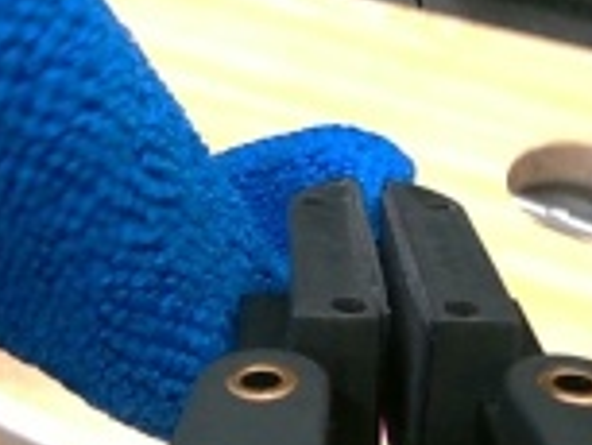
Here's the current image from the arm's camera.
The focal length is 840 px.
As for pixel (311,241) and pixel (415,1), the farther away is pixel (415,1).
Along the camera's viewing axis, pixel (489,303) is 0.082 meters out.
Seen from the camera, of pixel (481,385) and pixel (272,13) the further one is pixel (272,13).
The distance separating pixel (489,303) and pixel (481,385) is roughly 0.008 meters.
